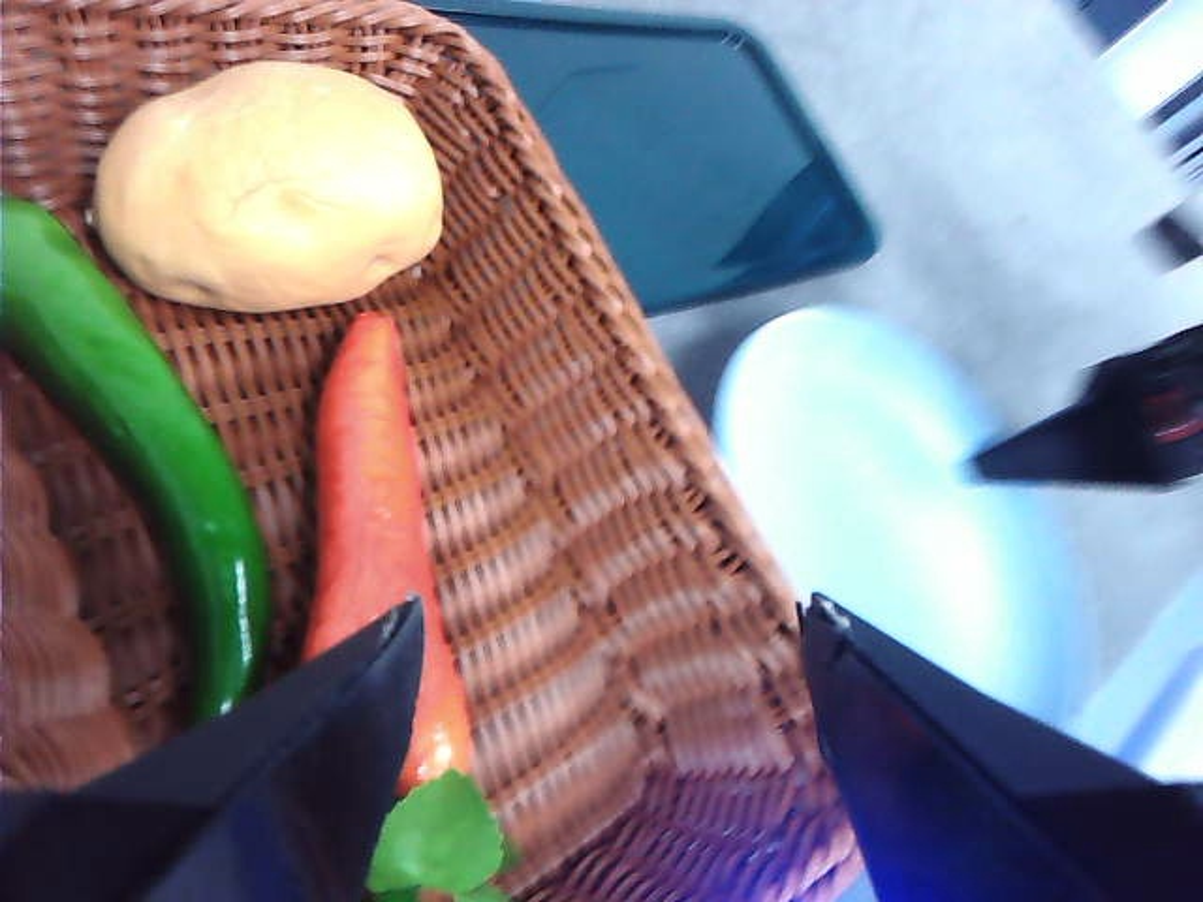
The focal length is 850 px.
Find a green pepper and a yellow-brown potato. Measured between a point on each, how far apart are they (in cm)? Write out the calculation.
Green pepper: pixel (130, 416), depth ≈ 20.7 cm
Yellow-brown potato: pixel (267, 181), depth ≈ 21.8 cm
Gap in the image plane ≈ 6.7 cm
Depth gap = 21.8 − 20.7 = 1.1 cm
Straight-line distance = √(gap in the image plane² + depth gap²) = √(6.7² + 1.1²) = 6.8 cm
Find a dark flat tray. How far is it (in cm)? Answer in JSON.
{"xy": [696, 151], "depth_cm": 43.1}
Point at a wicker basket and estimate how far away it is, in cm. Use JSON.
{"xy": [564, 470], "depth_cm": 28.1}
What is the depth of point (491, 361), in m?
0.292
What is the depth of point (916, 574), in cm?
38.2
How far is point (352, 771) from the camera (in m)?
0.090
